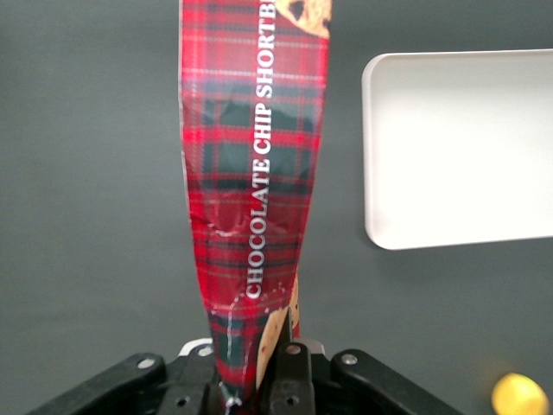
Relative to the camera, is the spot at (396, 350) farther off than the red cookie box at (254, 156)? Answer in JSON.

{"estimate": true}

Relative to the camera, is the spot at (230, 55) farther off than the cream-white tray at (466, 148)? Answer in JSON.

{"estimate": false}

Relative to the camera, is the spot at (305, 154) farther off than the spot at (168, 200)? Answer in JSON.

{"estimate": false}

